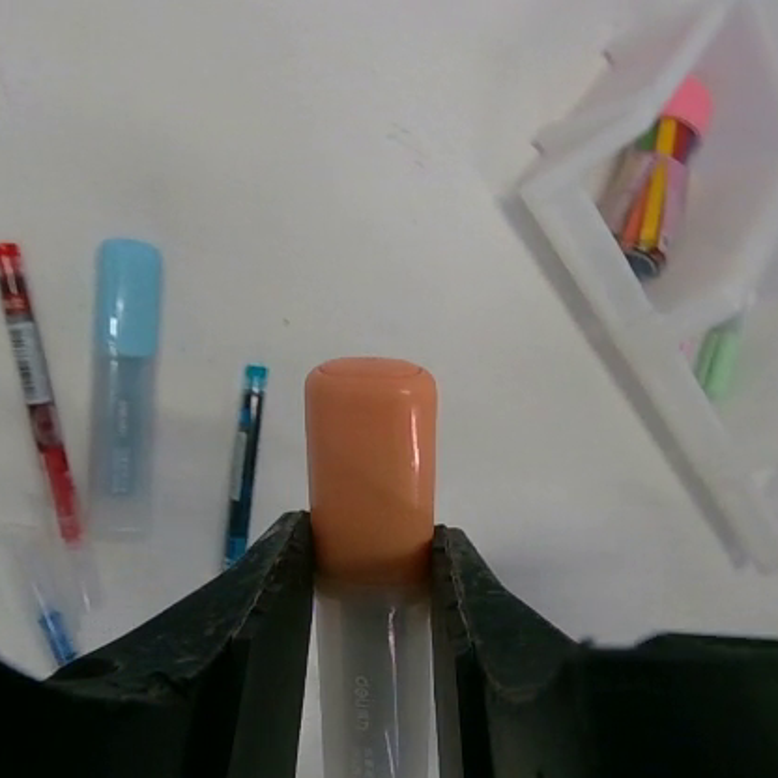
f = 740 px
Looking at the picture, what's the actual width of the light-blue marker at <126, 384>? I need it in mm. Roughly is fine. 22 millimeters.
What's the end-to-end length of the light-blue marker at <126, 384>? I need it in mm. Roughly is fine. 116 millimeters.
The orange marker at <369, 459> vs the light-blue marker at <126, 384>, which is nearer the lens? The orange marker.
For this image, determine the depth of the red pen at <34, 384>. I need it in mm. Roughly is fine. 267 millimeters.
